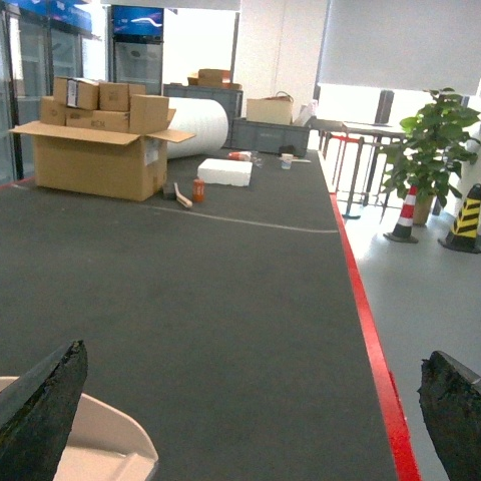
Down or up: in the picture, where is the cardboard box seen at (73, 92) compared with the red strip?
Up.
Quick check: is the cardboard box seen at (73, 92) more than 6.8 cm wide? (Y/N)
Y.
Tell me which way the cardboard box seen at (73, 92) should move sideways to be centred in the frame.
Right.
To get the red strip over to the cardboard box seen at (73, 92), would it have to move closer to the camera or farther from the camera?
Farther.
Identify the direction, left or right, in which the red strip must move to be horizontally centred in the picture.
Left.
